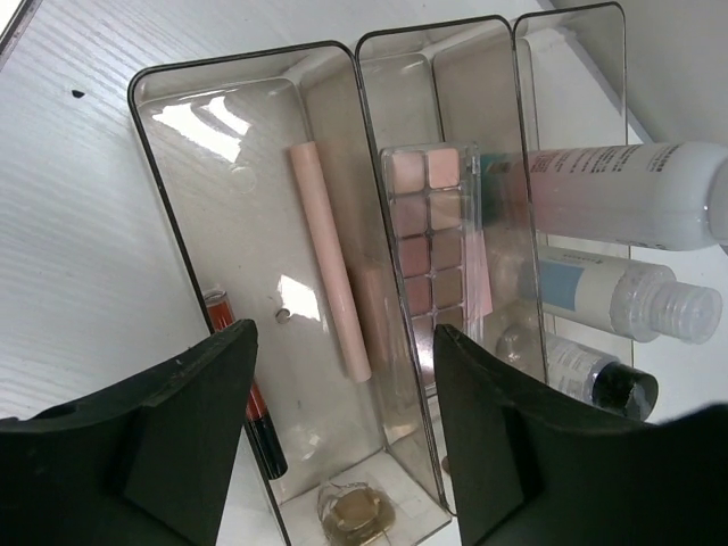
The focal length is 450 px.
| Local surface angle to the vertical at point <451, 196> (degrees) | 86 |
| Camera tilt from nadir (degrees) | 30 |
